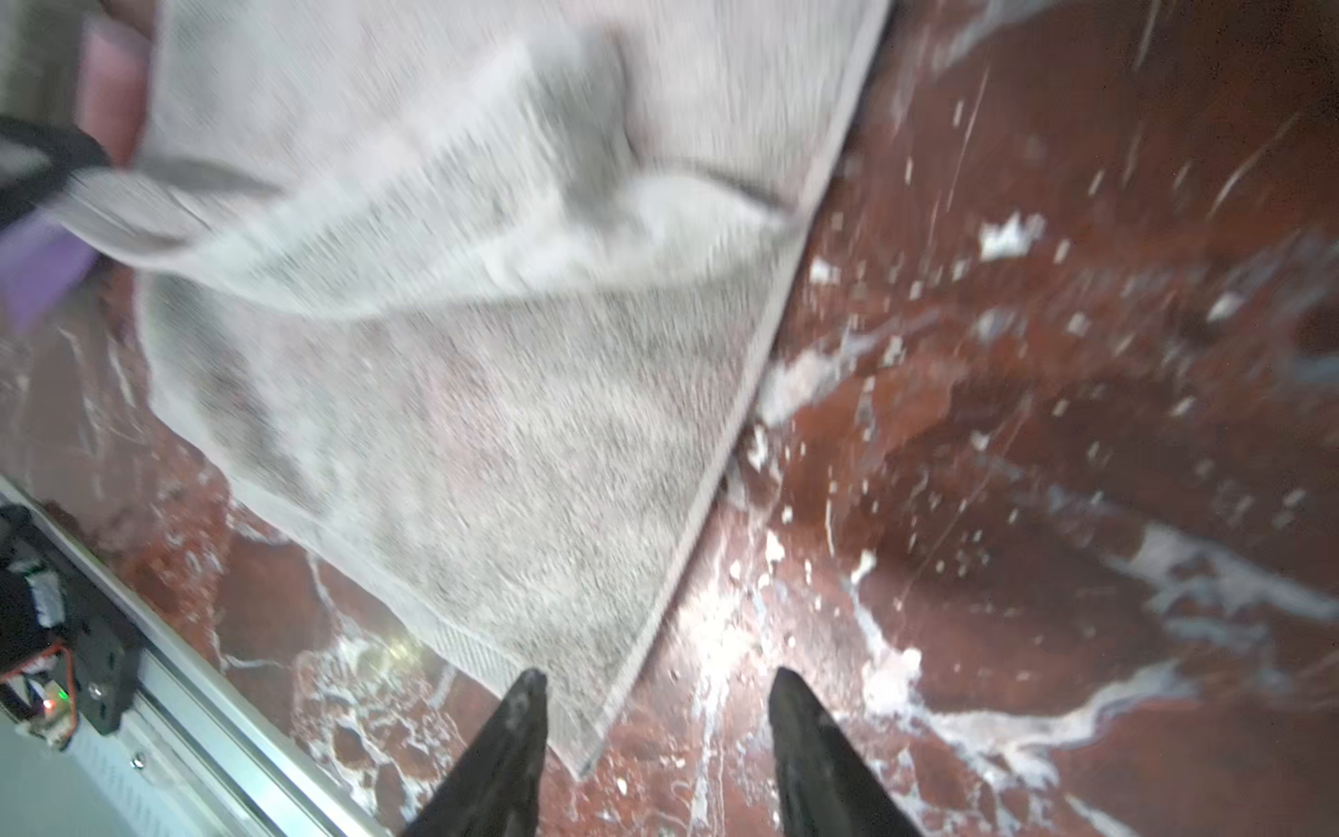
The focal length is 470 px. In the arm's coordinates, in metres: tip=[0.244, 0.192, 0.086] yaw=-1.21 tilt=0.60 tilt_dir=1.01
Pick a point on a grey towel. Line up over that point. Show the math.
Grey towel: pixel (439, 222)
Going straight down, the gripper lands at: (732, 571)
Error right in the picture ≈ -0.087 m
Error up in the picture ≈ 0.112 m
Picture right, in the arm's axes = (cos(yaw), sin(yaw)) = (cos(-1.21), sin(-1.21)) = (0.353, -0.936)
Picture up, in the arm's axes = (-sin(yaw), cos(yaw)) = (0.936, 0.353)
Move = error right · picture right + error up · picture up = -0.087 · (0.353, -0.936) + 0.112 · (0.936, 0.353) = (0.074, 0.121) m
New position = tip + move = (0.244, 0.192) + (0.074, 0.121) = (0.318, 0.313) m
Distance to move = √(0.074² + 0.121²) = 0.142 m
Lined up already (within 0.02 m)? 0.142 ≥ 0.02, so no
